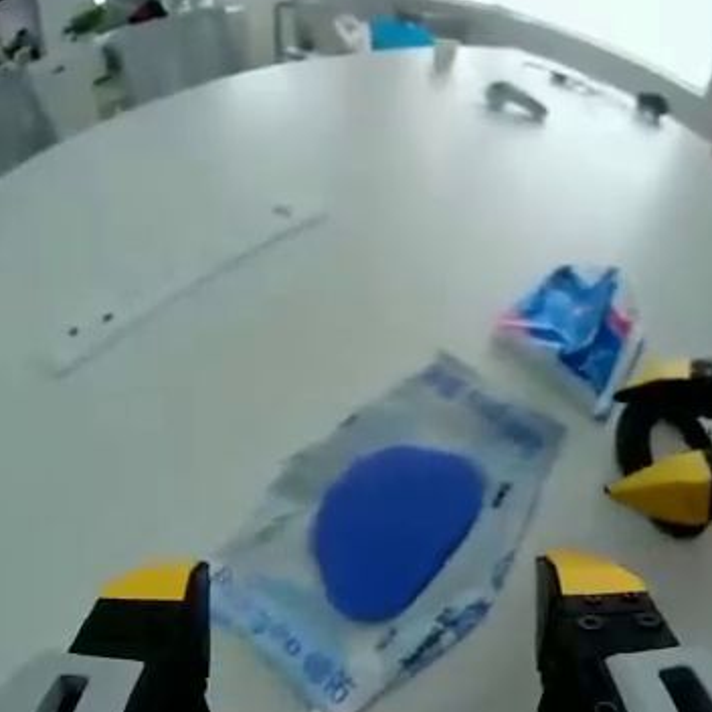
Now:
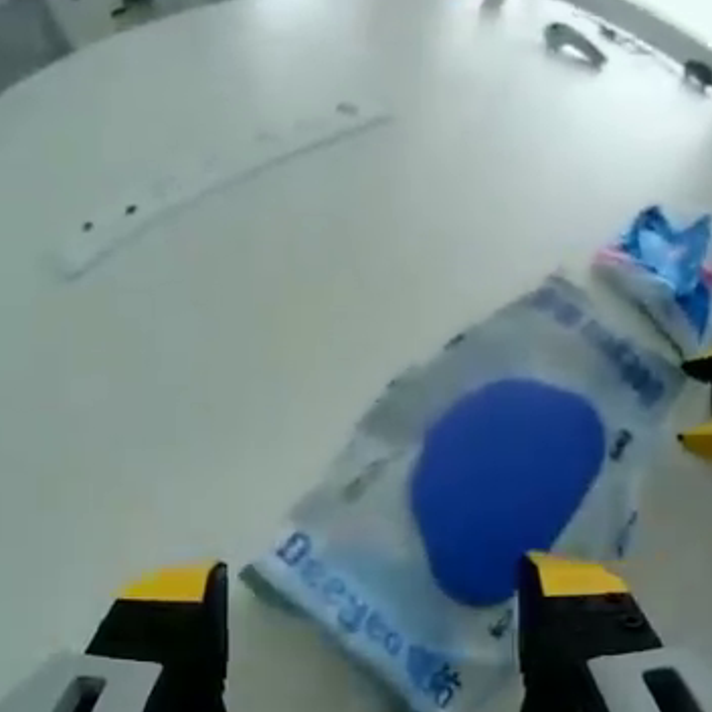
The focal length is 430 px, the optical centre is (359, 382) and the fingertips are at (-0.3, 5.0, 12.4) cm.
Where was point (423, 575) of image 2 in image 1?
[321, 598]
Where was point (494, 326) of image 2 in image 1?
[385, 404]
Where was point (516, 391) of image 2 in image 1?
[403, 456]
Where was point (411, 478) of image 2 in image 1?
[312, 527]
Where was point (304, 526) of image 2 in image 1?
[226, 562]
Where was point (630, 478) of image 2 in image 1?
[508, 522]
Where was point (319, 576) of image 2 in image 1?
[239, 597]
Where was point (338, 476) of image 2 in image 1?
[253, 525]
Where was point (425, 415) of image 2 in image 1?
[324, 480]
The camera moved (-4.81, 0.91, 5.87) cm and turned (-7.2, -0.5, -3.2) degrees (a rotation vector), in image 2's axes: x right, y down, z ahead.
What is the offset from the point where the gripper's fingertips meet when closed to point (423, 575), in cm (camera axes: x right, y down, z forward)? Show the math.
Same point in image 1: (321, 598)
Lens distortion: too large to triangulate
Depth by eye ≈ 15.2 cm
Right of the camera ≈ 2.5 cm
Down from the camera ≈ 7.4 cm
Offset = (right, down, depth) - fingertips = (2.5, 7.4, 15.2) - (-0.3, 5.0, 12.4) = (2.8, 2.4, 2.8) cm
Is that point where the fingertips would close? no
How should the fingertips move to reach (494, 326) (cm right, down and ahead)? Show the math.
Same point in image 1: (385, 404)
Lens distortion: small
With the camera's turn undone = (385, 404) rotated by (7.2, 0.5, 3.2) degrees = (389, 351)
Shift in x = 389 - 494 = -105 px
Pixels from centre = 389 - 359 = 30 px
Depth = (focal length × move right - pixels from centre × move ahead) / shift = (430 × (-4.81) - 30 × 5.87) / (-105) = (-2068.3 - 176.1) / (-105) = -2244.4 / (-105) = 21.4 cm
Right of the camera ≈ 7.0 cm
Down from the camera ≈ -2.9 cm
Offset = (right, down, depth) - fingertips = (7.0, -2.9, 21.4) - (-0.3, 5.0, 12.4) = (7.3, -7.9, 9.0) cm
Is that point where the fingertips would close? no
